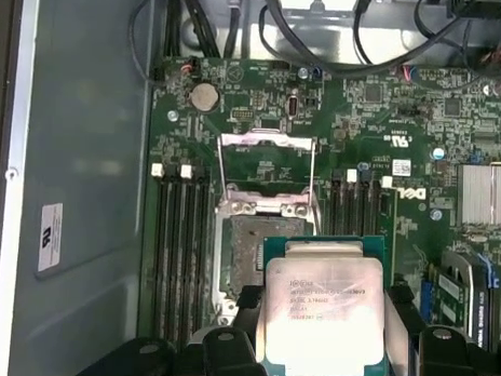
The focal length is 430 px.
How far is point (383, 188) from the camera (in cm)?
29.3
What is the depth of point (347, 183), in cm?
30.2
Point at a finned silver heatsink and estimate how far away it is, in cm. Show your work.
Pixel: (492, 189)
Edge pixels: (492, 165), (492, 225)
Span in the image = 225 − 165 = 60 px
Physical span ≈ 4.1 cm
Depth = focal length × physical span / span in the image = 430 × 4.1 / 60 = 29.4 cm
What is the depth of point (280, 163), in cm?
31.1
